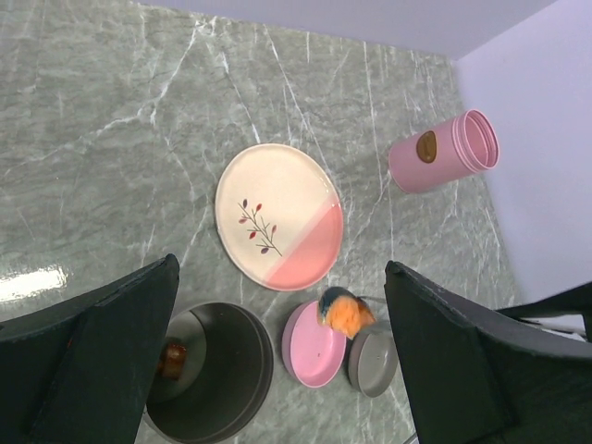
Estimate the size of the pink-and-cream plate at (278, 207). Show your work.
True span ≈ 20.7 cm
Edge pixels: (267, 144), (291, 289)
Apparent span = √((291 - 267)² + (289 - 144)²) = 147 px
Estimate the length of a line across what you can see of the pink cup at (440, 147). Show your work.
True span ≈ 9.6 cm
Edge pixels: (432, 129), (454, 179)
Apparent span = √((454 - 432)² + (179 - 129)²) = 55 px
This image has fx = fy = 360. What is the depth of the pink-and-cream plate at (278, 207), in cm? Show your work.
Depth = focal length × true span / apparent span = 360 × 20.7 / 147 = 50.7 cm
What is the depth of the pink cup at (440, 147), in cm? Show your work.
Depth = focal length × true span / apparent span = 360 × 9.6 / 55 = 62.8 cm
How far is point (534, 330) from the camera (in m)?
0.081
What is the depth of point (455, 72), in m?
0.921
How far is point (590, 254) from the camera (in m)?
0.807
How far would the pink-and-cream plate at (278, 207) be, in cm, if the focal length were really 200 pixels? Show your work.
Depth = focal length × true span / apparent span = 200 × 20.7 / 147 = 28.2 cm
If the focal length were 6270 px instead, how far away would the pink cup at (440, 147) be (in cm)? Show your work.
Depth = focal length × true span / apparent span = 6270 × 9.6 / 55 = 1094.4 cm
